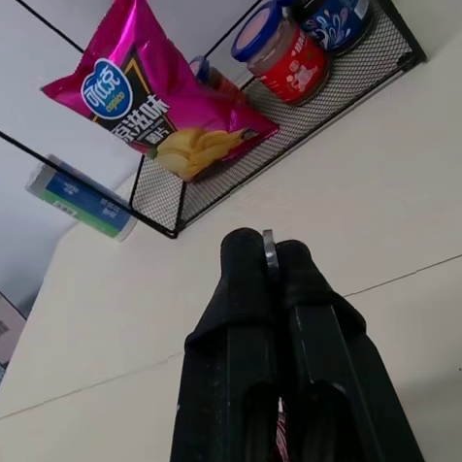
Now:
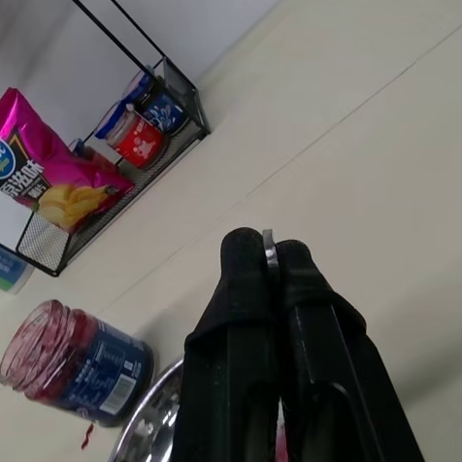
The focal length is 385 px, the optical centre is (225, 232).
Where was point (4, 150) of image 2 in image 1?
[118, 81]
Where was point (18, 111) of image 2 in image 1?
[137, 23]
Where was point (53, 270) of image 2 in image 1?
[171, 230]
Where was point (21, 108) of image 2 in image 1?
[141, 19]
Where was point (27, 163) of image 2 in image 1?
[148, 99]
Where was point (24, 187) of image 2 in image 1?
[142, 131]
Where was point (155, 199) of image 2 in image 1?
[326, 160]
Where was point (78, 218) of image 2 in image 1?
[202, 168]
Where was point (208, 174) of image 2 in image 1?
[440, 137]
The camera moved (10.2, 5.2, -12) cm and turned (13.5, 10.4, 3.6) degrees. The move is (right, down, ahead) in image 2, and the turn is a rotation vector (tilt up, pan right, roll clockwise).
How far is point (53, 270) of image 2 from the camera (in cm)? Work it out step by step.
In image 1: (171, 230)
Lens distortion: small
With the camera's turn undone = (171, 230) rotated by (-13.5, -10.4, -3.6) degrees = (97, 331)
Disparity in y = 331 - 270 = 61 px
Pixels from centre = 331 - 232 = 99 px
Depth = (focal length * move down - pixels from centre * move ahead) / disparity = (385 * 5.2 - 99 * (-12)) / 61 = (2002 - (-1188)) / 61 = 3190 / 61 = 52.3 cm
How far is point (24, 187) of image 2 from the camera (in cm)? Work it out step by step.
In image 1: (142, 131)
Lens distortion: small
With the camera's turn undone = (142, 131) rotated by (-13.5, -10.4, -3.6) degrees = (65, 229)
Disparity in y = 229 - 187 = 42 px
Pixels from centre = 229 - 232 = -3 px
Depth = (focal length * move down - pixels from centre * move ahead) / disparity = (385 * 5.2 - (-3) * (-12)) / 42 = (2002 - 36) / 42 = 1966 / 42 = 46.8 cm
